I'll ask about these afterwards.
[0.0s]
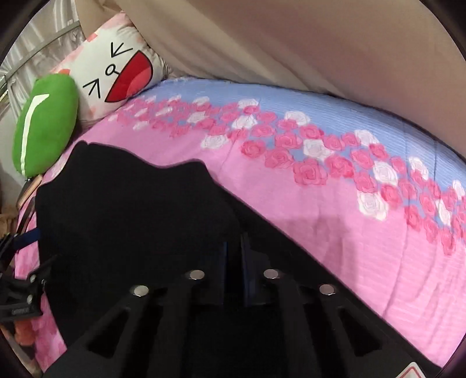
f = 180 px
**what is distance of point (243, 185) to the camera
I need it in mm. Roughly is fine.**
166

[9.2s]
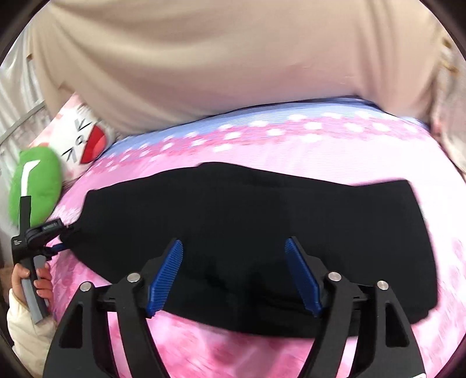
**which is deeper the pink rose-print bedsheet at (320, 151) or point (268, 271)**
pink rose-print bedsheet at (320, 151)

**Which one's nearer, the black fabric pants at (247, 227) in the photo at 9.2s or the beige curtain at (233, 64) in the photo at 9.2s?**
black fabric pants

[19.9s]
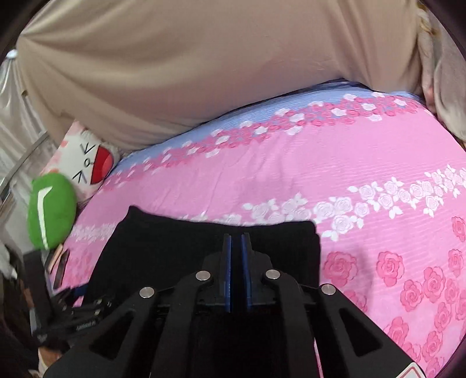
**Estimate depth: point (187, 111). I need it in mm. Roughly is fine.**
504

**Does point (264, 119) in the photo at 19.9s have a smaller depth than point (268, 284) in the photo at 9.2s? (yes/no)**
No

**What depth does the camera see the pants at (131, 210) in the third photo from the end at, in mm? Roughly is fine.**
150

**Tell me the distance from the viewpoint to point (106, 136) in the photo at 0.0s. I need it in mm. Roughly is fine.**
326

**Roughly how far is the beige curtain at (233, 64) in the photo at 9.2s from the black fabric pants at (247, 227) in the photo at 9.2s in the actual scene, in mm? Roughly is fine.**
380

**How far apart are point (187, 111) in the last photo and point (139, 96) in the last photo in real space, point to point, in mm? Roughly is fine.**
168

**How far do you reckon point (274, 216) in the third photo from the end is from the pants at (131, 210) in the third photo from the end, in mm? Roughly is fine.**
129

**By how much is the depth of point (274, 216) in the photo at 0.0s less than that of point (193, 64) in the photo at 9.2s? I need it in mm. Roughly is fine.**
214

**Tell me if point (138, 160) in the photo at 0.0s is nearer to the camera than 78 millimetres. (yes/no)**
No

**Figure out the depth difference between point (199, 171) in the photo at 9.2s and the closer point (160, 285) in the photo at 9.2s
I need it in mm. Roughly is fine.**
238

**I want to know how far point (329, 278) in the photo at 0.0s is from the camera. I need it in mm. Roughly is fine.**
96

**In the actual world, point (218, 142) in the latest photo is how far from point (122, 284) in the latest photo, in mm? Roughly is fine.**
380

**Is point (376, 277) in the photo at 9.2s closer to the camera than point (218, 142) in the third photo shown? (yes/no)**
Yes

